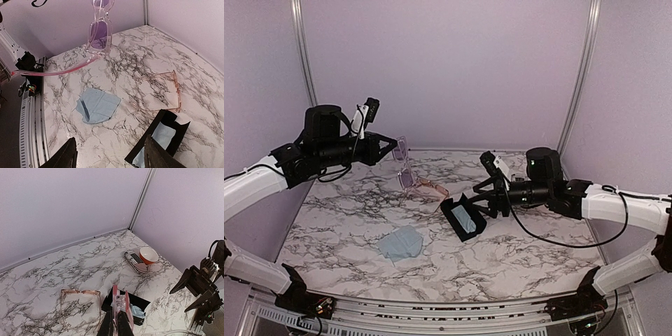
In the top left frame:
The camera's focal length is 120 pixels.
Input: How much must you move, and which ways, to put your fingers on the lilac sunglasses at (100, 33) (cm)? Tell me briefly.
Output: Shift 1.5cm left, 7.9cm up and 14.0cm forward.
Input: How far does the TCP still need to travel forward to reach the level of the black case at (167, 118) (cm)? Tell me briefly.
Output: Something like 15.6cm.
Input: What is the lateral distance, with direction, from the gripper tips to the black case at (167, 118) (cm)? Tell me briefly.
Output: Something like 15.6cm right.
